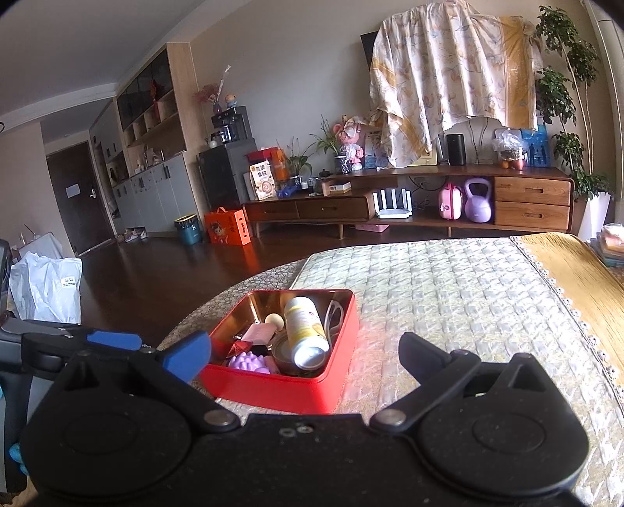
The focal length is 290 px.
Pixel (x=75, y=147) sits 3.71 metres from the camera.
Measured from the camera, pixel (x=89, y=119) is 3.43 metres away.
The camera is separated from pixel (x=206, y=126) by 2.71 metres.
The camera's distance to pixel (x=302, y=198) comes out to 2.14 metres.
Of pixel (x=493, y=354) and pixel (x=223, y=152), the one in front from the camera's view is pixel (x=493, y=354).
